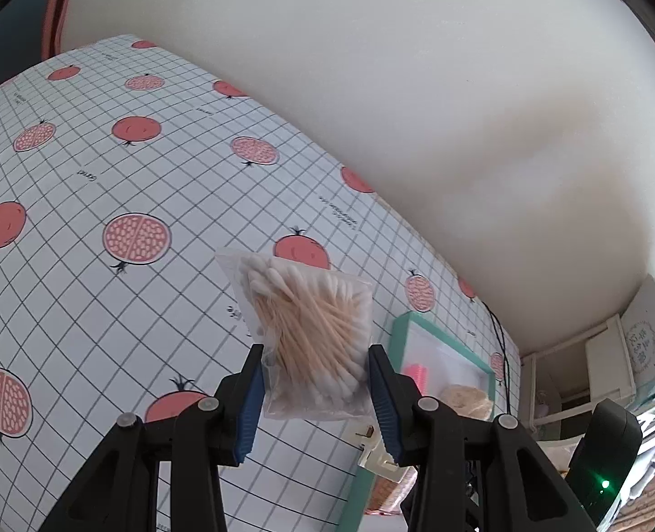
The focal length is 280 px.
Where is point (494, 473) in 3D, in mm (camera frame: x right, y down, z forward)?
(46, 54, 49)

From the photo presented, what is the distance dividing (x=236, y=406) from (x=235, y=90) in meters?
0.53

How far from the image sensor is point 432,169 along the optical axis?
1.531 feet

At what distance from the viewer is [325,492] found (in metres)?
0.20

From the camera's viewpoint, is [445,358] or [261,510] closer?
[261,510]

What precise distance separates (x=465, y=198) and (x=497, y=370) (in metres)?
0.34

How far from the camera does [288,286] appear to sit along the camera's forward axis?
11.8 cm

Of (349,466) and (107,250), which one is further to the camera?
(349,466)

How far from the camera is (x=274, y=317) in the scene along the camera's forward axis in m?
0.12

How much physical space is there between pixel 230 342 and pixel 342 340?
0.509ft

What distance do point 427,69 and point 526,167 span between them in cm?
24.1

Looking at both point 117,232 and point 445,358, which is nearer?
point 117,232

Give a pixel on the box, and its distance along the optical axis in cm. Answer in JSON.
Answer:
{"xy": [400, 332], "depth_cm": 32.5}

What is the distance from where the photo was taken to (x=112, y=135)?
253 millimetres

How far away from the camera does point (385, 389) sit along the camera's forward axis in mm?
87

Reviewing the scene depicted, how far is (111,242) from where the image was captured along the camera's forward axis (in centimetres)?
20.8

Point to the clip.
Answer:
(375, 455)

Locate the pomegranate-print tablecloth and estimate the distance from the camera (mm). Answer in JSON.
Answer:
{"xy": [89, 187], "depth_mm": 213}

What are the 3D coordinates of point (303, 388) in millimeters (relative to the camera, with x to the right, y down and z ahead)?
(-9, 50, 106)

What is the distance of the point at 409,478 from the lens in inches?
8.27
